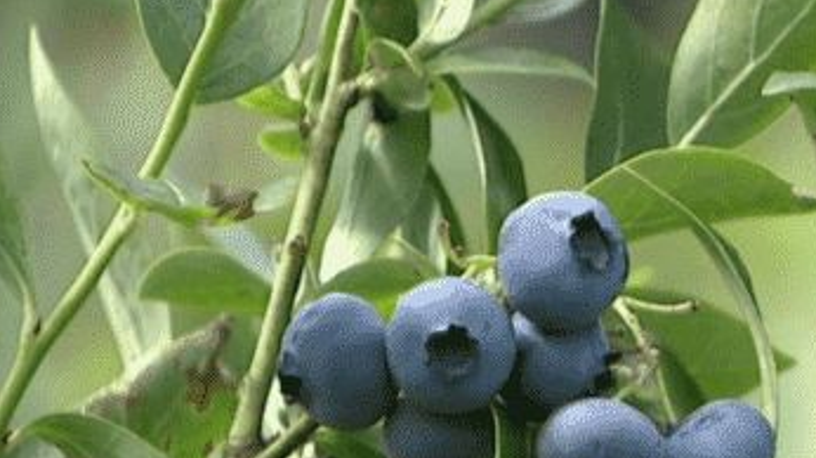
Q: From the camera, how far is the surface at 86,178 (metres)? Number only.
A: 0.342
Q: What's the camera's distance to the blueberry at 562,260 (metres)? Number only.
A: 0.288
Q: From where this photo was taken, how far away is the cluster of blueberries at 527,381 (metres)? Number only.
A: 0.300
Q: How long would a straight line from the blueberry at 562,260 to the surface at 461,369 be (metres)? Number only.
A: 0.016
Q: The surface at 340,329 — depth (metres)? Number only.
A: 0.294
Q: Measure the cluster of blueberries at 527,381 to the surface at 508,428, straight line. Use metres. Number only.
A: 0.006
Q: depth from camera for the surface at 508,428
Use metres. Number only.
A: 0.299
